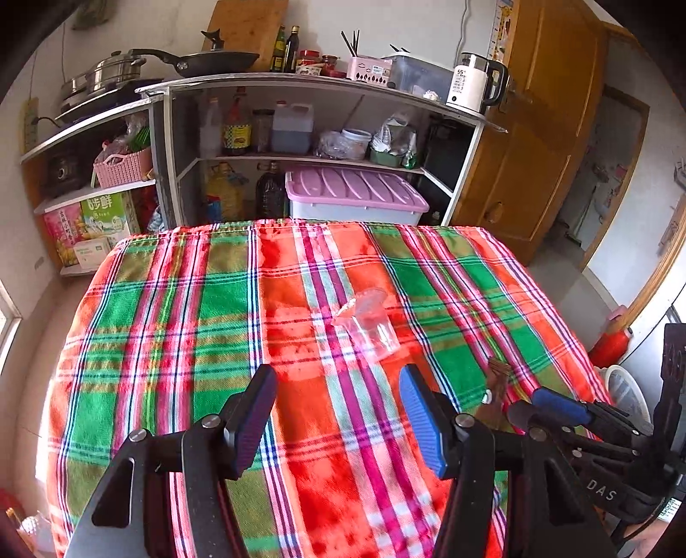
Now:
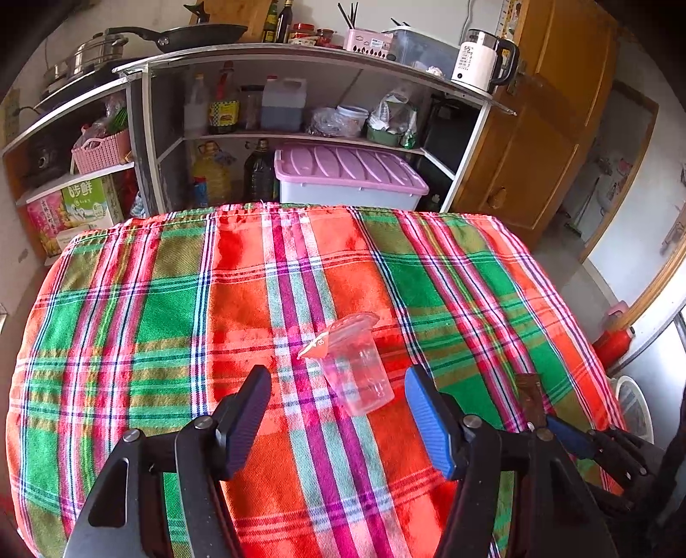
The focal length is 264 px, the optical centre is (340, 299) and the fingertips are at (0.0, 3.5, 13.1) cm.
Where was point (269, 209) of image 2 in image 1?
[297, 224]
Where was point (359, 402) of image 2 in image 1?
[376, 357]
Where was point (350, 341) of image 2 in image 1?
[367, 315]
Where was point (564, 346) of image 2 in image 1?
[543, 329]
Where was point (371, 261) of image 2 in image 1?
[380, 262]
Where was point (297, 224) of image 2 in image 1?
[321, 235]
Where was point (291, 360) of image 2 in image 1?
[325, 328]
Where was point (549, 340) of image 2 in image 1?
[530, 324]
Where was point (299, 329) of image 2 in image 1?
[329, 308]
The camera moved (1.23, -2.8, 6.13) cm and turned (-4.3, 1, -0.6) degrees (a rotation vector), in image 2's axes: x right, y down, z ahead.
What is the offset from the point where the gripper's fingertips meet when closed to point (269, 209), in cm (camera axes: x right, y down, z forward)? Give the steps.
Same point in image 1: (297, 224)
Lens distortion: too large to triangulate
Depth ≈ 23.0 cm
Right of the camera ≈ -6.7 cm
Down from the camera ≈ -8.4 cm
From the fingertips = (right, down, depth) - fingertips = (-6.7, -8.4, 23.0) - (0.0, 3.5, 13.1) = (-6.7, -11.9, 9.9) cm
Between the fingers? no
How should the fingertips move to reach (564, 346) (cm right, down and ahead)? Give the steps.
Same point in image 1: (543, 329)
Lens distortion: too large to triangulate
Depth ≈ 19.9 cm
Right of the camera ≈ 23.4 cm
Down from the camera ≈ 4.8 cm
From the fingertips = (right, down, depth) - fingertips = (23.4, 4.8, 19.9) - (0.0, 3.5, 13.1) = (23.4, 1.3, 6.8) cm
Between the fingers? no
